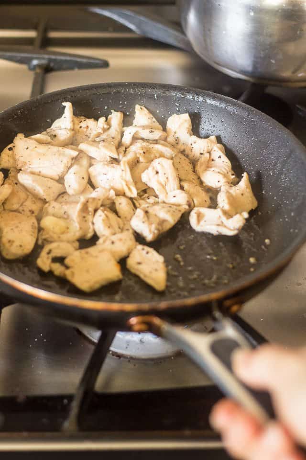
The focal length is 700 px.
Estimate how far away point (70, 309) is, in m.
0.512
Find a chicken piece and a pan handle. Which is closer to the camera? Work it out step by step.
Chicken piece: at (42, 157), depth ≈ 66.4 cm
Pan handle: at (213, 359), depth ≈ 47.2 cm
Depths: 47.2 < 66.4
Closer to the camera: pan handle
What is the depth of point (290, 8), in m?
0.677
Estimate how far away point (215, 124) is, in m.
0.724
